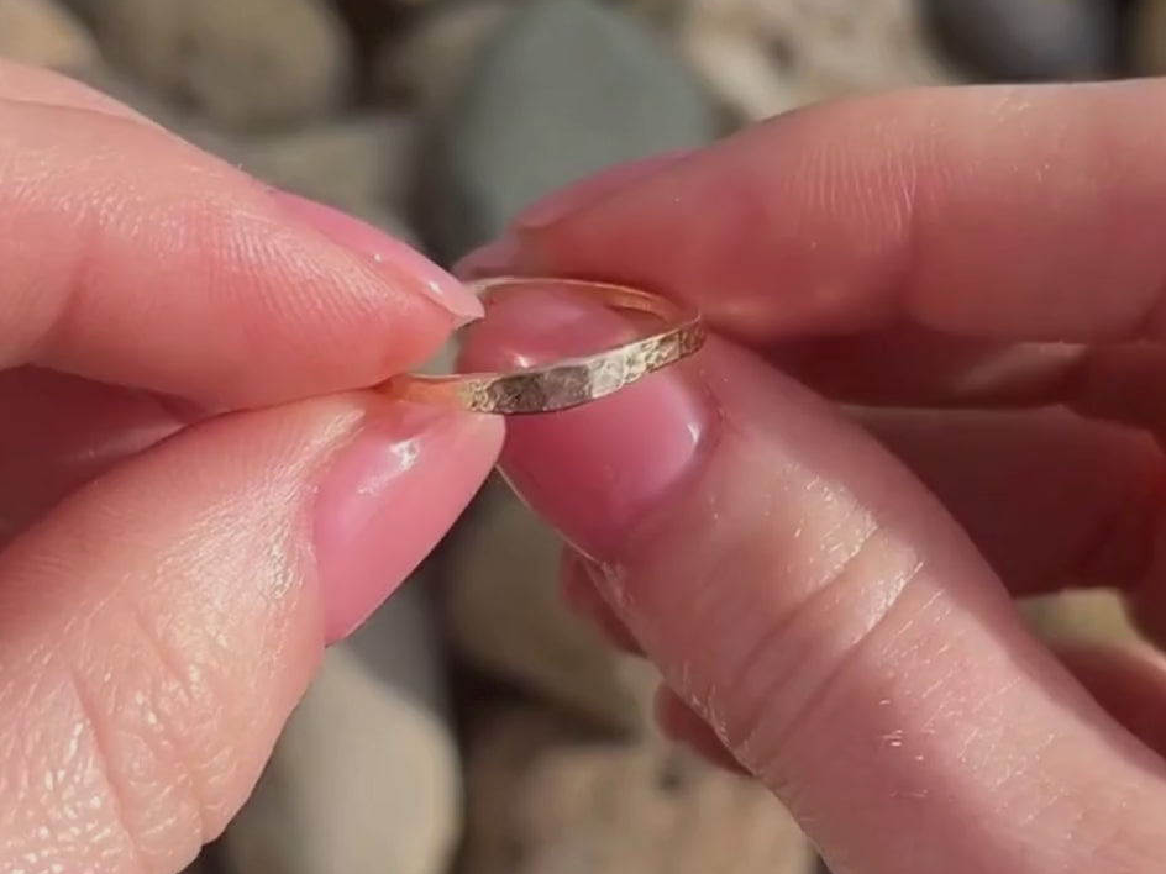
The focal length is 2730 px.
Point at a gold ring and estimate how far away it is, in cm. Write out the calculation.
Pixel: (563, 372)
Edges: (382, 390), (702, 324)
Size in pixels = √((702 − 382)² + (390 − 324)²) = 327 px
Physical size ≈ 1.9 cm
Distance from the camera = focal length × physical size ÷ size in pixels = 2730 × 1.9 ÷ 327 = 15.9 cm
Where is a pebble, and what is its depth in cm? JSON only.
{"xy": [595, 872], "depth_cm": 25.1}
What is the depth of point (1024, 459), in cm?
19.6
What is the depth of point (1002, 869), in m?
0.145
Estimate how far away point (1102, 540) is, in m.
0.197
